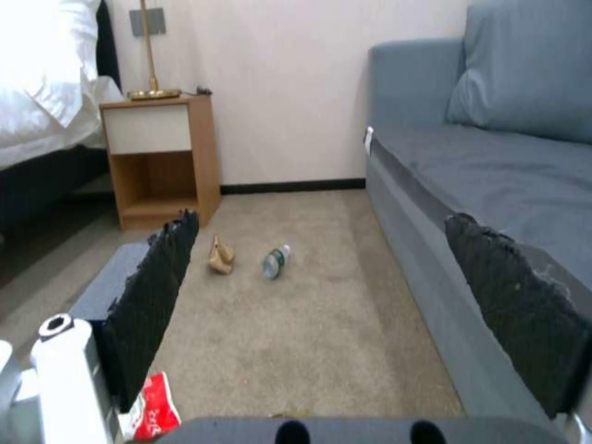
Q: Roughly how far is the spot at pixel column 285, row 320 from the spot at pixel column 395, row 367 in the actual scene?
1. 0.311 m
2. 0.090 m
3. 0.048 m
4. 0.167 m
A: 1
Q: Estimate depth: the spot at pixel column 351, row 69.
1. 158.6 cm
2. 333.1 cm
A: 1
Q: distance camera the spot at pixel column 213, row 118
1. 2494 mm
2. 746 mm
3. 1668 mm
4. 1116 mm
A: 3
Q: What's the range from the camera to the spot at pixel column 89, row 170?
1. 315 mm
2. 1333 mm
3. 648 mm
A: 2
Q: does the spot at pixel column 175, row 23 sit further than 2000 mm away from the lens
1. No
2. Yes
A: 1
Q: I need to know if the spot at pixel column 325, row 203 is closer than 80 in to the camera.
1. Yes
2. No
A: 1
